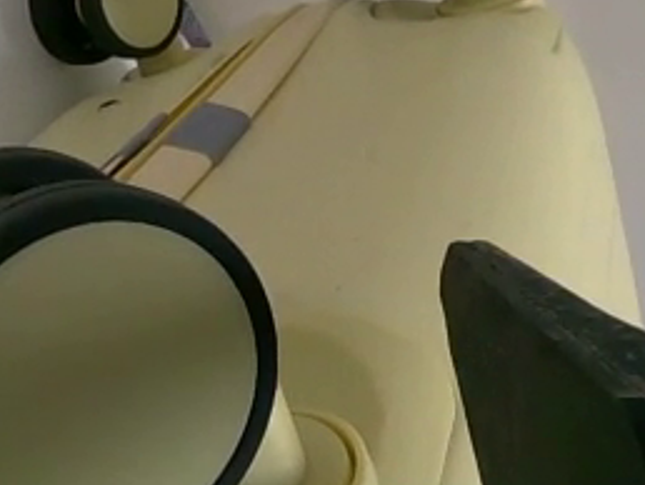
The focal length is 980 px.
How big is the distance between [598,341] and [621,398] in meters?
0.016

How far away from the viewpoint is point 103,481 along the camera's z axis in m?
0.126

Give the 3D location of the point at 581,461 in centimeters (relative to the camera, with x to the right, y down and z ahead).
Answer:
(2.5, 2.1, 9.9)

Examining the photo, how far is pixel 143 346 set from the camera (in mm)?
125

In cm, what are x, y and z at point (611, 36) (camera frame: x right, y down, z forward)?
(16.1, -11.6, 55.8)

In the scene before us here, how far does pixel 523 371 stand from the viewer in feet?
0.379

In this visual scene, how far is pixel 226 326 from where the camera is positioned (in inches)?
5.11

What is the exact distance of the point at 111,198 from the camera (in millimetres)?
121

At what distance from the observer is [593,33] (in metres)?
0.558

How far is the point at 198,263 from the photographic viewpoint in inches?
4.99

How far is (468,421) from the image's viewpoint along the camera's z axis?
0.143m

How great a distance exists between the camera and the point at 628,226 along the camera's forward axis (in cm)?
70.0

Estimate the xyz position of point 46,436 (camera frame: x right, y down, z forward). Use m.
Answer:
(-0.034, 0.024, 0.122)
